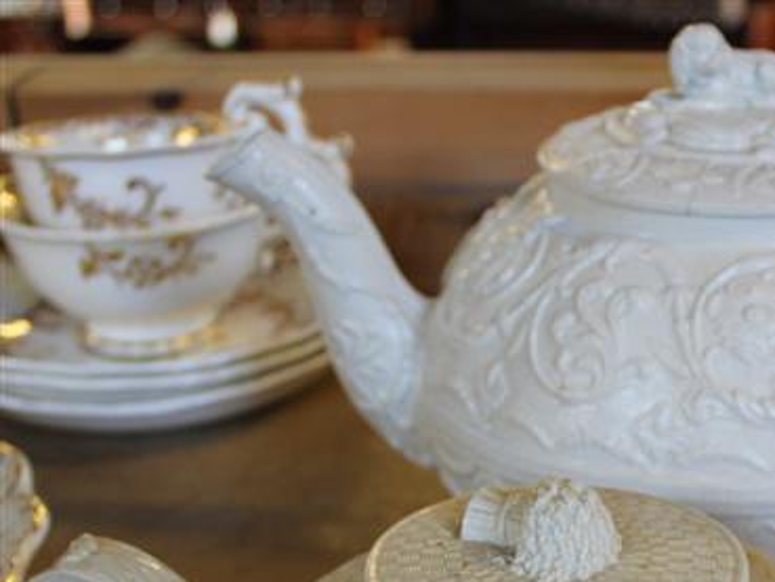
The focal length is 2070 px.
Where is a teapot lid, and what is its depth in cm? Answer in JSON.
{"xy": [731, 143], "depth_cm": 51.0}
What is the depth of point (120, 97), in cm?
84.7
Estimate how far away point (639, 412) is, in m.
0.498
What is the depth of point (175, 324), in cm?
68.9
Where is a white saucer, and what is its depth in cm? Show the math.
Position in the image: (152, 383)
Edge pixels: (5, 396), (324, 345)
Size in the image = √((324 - 5)² + (396 - 345)²) = 323 px
Actual size ≈ 10.3 cm
Distance from the camera = focal length · actual size / size in the image = 2070 · 10.3 / 323 = 66.0 cm
